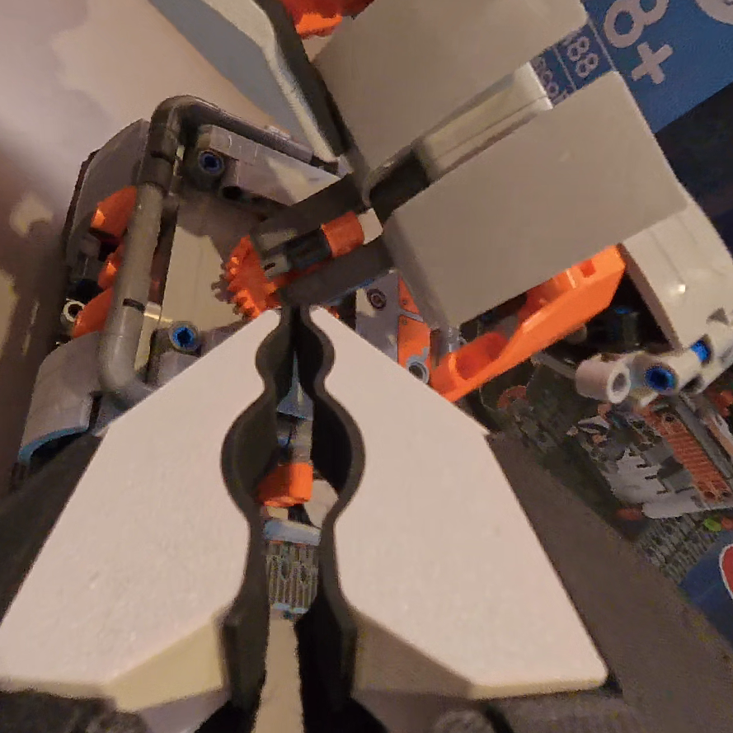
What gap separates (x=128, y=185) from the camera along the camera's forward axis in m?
0.177

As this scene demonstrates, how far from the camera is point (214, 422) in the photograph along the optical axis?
95mm

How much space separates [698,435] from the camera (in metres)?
0.255

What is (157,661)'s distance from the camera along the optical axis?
63 millimetres

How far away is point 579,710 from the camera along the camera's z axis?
0.064 meters

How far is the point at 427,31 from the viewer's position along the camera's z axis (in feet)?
0.367
